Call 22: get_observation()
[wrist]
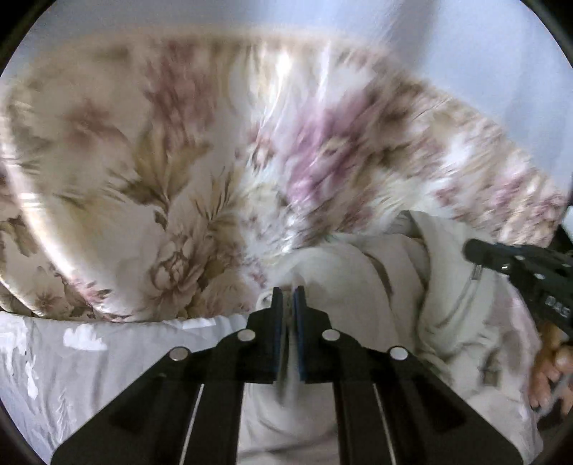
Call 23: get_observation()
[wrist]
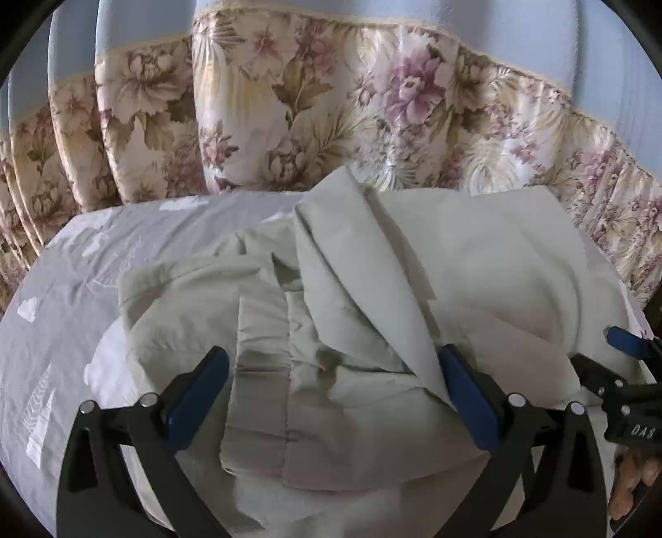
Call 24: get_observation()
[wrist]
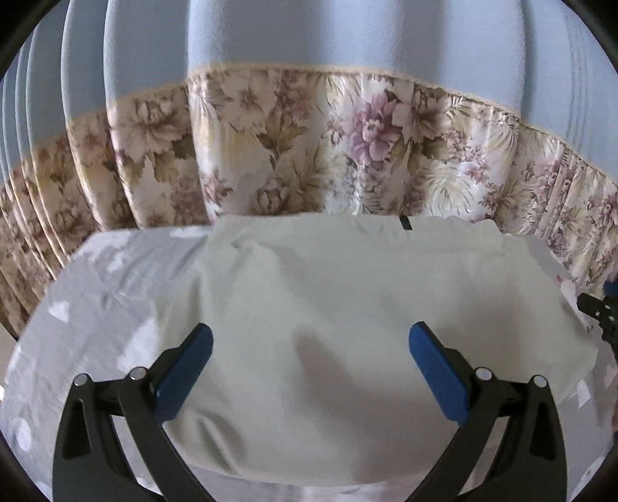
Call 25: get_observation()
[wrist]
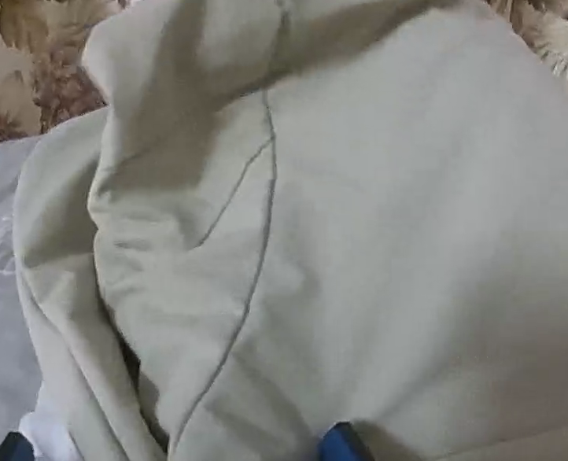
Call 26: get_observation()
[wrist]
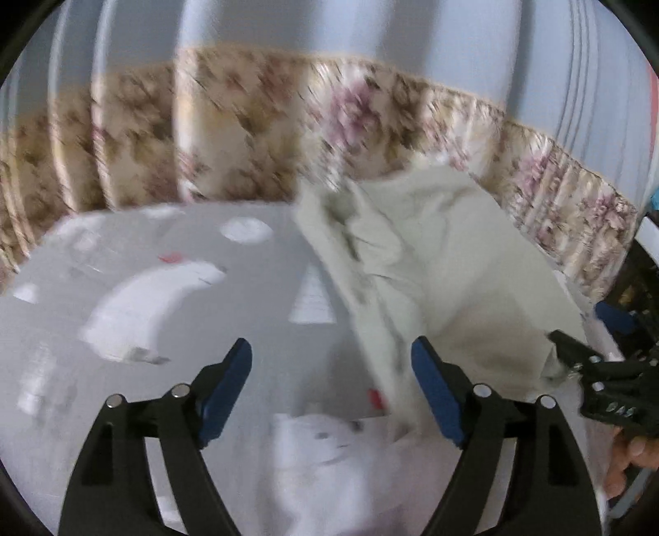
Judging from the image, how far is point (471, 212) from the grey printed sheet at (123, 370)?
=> 350 millimeters
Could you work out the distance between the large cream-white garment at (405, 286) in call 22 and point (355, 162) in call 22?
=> 121 millimeters
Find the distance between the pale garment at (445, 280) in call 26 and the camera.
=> 179 millimeters
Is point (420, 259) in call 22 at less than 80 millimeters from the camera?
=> no
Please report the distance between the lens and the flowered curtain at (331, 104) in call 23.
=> 327 millimeters
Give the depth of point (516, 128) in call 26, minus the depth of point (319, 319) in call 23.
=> 282 millimeters
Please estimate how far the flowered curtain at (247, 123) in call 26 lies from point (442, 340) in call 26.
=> 398 millimeters
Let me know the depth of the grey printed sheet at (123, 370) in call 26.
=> 139 millimeters
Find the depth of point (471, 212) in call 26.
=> 229 millimeters
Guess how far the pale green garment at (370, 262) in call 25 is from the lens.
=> 136 millimeters
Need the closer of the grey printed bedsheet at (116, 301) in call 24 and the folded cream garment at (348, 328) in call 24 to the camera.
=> the folded cream garment
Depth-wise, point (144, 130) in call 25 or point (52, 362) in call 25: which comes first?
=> point (52, 362) in call 25
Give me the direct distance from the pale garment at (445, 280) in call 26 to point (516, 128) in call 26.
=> 553 millimeters
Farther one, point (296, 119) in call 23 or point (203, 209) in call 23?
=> point (296, 119) in call 23
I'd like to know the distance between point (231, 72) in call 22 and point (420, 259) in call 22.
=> 222 millimeters
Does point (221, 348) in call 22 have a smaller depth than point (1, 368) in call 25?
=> yes
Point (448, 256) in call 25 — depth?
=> 133 millimeters
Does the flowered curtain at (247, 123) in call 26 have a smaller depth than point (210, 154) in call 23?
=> no
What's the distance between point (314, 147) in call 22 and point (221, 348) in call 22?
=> 169 millimeters
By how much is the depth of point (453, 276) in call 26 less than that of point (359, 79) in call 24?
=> 106 millimeters
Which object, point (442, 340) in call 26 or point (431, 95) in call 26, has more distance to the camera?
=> point (431, 95) in call 26
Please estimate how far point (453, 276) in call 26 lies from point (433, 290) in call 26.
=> 25 millimeters
